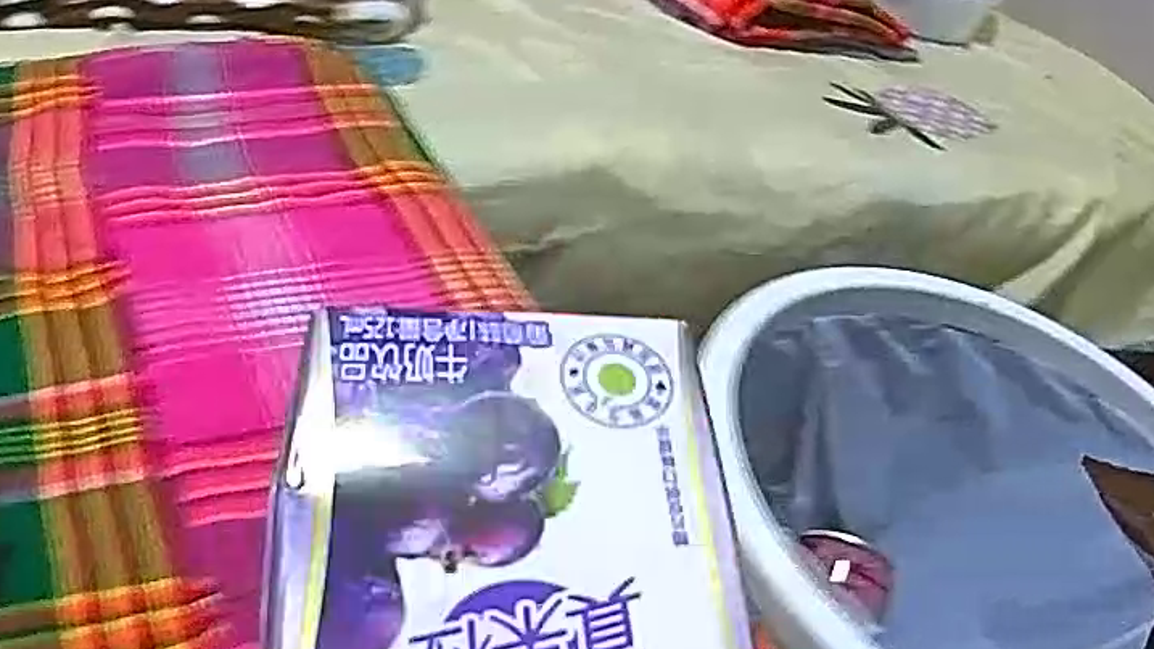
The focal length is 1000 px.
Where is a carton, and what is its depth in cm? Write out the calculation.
Pixel: (504, 607)
Edge pixels: (267, 579), (741, 579)
Apparent size = 741 - 267 = 474 px
Physical size ≈ 5.1 cm
Depth = focal length · physical size / apparent size = 1000 · 5.1 / 474 = 10.8 cm
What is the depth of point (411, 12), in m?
0.69
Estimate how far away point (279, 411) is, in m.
0.27
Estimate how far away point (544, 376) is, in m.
0.12
